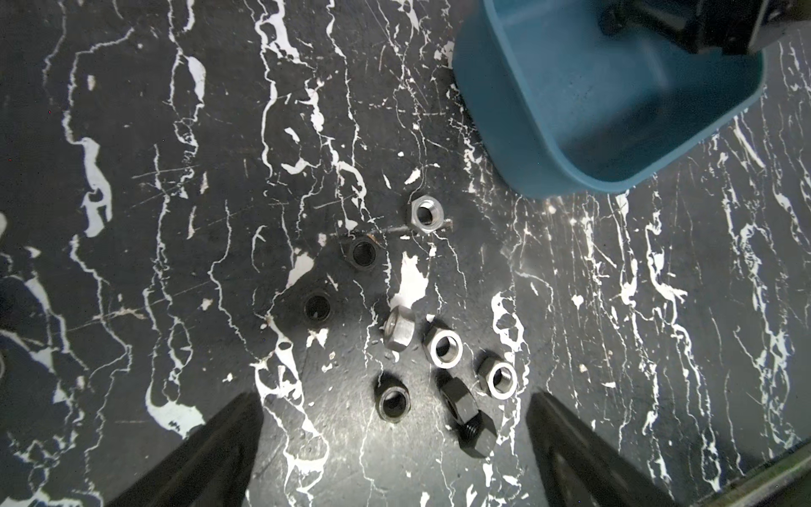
Which way, right or left, should a helper shove the black nut at (477, 434), as seen by the camera, so the gap between it and the gripper shrinks?
=> left
In OpenGL-style texture coordinates with v = 0 at the bottom of the image, which has the greater v, the small shiny silver hex nut at (426, 215) or the dark nut at (463, 407)?
=> the small shiny silver hex nut
After giving the photo a quarter turn to the left, is the gripper below or above the dark nut at (463, 407)?
=> below
